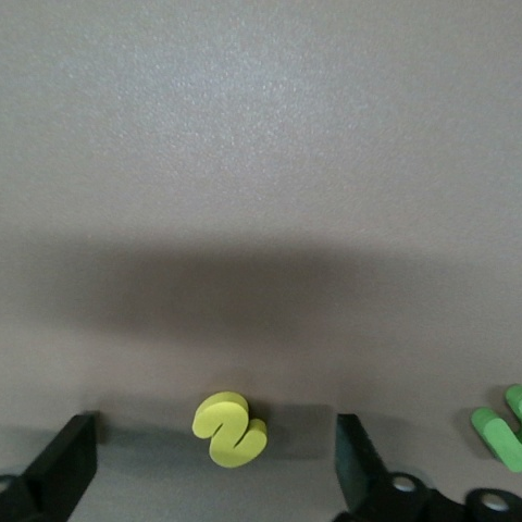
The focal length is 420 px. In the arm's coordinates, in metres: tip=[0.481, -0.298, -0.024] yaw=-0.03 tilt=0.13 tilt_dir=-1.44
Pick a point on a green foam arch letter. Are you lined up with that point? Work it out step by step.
Green foam arch letter: at (520, 448)
Where the gripper would land: (216, 425)
Error right in the picture ~ 0.107 m
Error up in the picture ~ 0.000 m
Picture right, in the arm's axes = (cos(yaw), sin(yaw)) = (cos(-0.03), sin(-0.03)) = (1.000, -0.030)
Picture up, in the arm's axes = (-sin(yaw), cos(yaw)) = (0.030, 1.000)
Move = error right * picture right + error up * picture up = 0.107 * (1.000, -0.030) + 0.000 * (0.030, 1.000) = (0.107, -0.003) m
Target = tip + move = (0.481, -0.298) + (0.107, -0.003) = (0.588, -0.301) m
Distance to move = sqrt(0.107**2 + (-0.003)**2) = 0.107 m
Lined up (within 0.02 m)? 0.107 >= 0.02, so no
